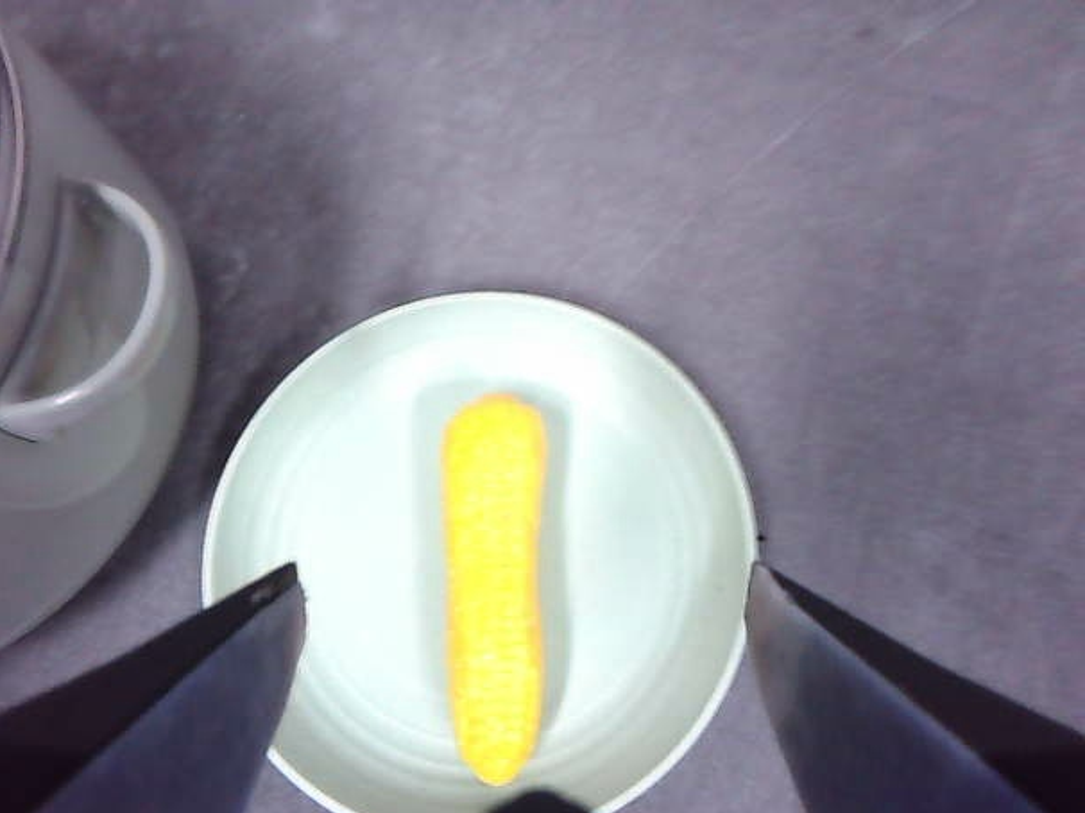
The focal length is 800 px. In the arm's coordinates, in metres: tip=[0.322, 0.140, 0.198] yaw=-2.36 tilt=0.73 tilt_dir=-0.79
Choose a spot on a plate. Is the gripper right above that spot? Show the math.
Plate: pixel (330, 482)
Spot straight below the gripper: (520, 656)
Error right in the image ≈ -0.077 m
Error up in the image ≈ 0.069 m
Image right, in the arm's axes = (cos(yaw), sin(yaw)) = (cos(-2.36), sin(-2.36)) = (-0.710, -0.704)
Image up, in the arm's axes = (-sin(yaw), cos(yaw)) = (0.704, -0.710)
Move = error right × image right + error up × image up = -0.077 × (-0.710, -0.704) + 0.069 × (0.704, -0.710) = (0.103, 0.005) m
New position = tip + move = (0.322, 0.140) + (0.103, 0.005) = (0.425, 0.145) m
Distance to move = √(0.103² + 0.005²) = 0.103 m
Lined up (within 0.02 m)? 0.103 ≥ 0.02, so no
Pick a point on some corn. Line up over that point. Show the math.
Corn: pixel (495, 439)
Spot straight below the gripper: (520, 656)
Error right in the image ≈ -0.010 m
Error up in the image ≈ 0.075 m
Image right, in the arm's axes = (cos(yaw), sin(yaw)) = (cos(-2.36), sin(-2.36)) = (-0.710, -0.704)
Image up, in the arm's axes = (-sin(yaw), cos(yaw)) = (0.704, -0.710)
Move = error right × image right + error up × image up = -0.010 × (-0.710, -0.704) + 0.075 × (0.704, -0.710) = (0.060, -0.046) m
New position = tip + move = (0.322, 0.140) + (0.060, -0.046) = (0.382, 0.094) m
Distance to move = √(0.060² + (-0.046)²) = 0.076 m
Lined up already (within 0.02 m)? 0.076 ≥ 0.02, so no
